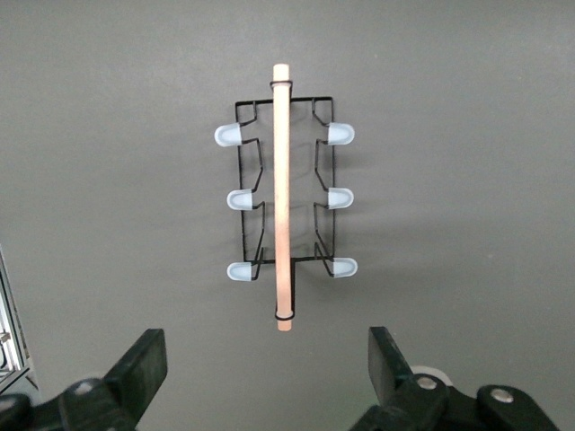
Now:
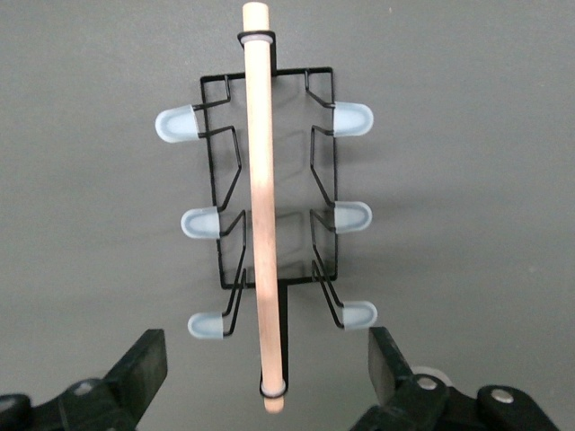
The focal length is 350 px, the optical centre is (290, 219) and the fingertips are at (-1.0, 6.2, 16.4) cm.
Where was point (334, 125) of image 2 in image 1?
[329, 137]
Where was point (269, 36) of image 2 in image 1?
[289, 83]
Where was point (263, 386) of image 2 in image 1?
[278, 313]
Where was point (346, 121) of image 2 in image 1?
[336, 135]
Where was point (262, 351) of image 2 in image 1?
[278, 288]
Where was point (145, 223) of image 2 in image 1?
[188, 210]
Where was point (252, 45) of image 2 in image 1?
[278, 89]
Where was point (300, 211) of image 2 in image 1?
[306, 204]
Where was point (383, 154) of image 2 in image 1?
[370, 162]
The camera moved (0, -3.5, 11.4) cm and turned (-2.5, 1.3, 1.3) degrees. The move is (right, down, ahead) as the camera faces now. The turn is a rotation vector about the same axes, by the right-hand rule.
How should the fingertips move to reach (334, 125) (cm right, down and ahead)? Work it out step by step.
Same point in image 1: (329, 137)
Lens distortion: small
With the camera's turn undone = (329, 137) rotated by (2.5, -1.3, -1.3) degrees = (319, 120)
Disparity in x = 319 - 334 = -15 px
Pixels from centre = 319 - 290 = 29 px
Depth = (focal length · move right - pixels from centre · move ahead) / disparity = (350 · 0 - 29 · 11.4) / (-15) = (0 - 330.6) / (-15) = -330.6 / (-15) = 22.0 cm
Right of the camera = (x - centre x) · depth / focal length = (334 - 290) · 22.0 / 350 = 2.8 cm
Down from the camera = (y - centre y) · depth / focal length = (125 - 219) · 22.0 / 350 = -5.9 cm
Offset = (right, down, depth) - fingertips = (2.8, -5.9, 22.0) - (-1.0, 6.2, 16.4) = (3.8, -12.1, 5.6) cm
Would the fingertips close on that exact spot? no
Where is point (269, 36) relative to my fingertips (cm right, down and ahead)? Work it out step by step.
Same point in image 1: (289, 83)
Lens distortion: small
With the camera's turn undone = (289, 83) rotated by (2.5, -1.3, -1.3) degrees = (278, 65)
Disparity in y = 65 - 36 = 29 px
Pixels from centre = 65 - 219 = -154 px
Depth = (focal length · move down - pixels from centre · move ahead) / disparity = (350 · (-3.5) - (-154) · 11.4) / 29 = (-1225 - (-1755.6)) / 29 = 530.6 / 29 = 18.3 cm
Right of the camera = (x - centre x) · depth / focal length = (269 - 290) · 18.3 / 350 = -1.1 cm
Down from the camera = (y - centre y) · depth / focal length = (36 - 219) · 18.3 / 350 = -9.6 cm
Offset = (right, down, depth) - fingertips = (-1.1, -9.6, 18.3) - (-1.0, 6.2, 16.4) = (-0.1, -15.8, 1.9) cm
Would the fingertips close on that exact spot? no
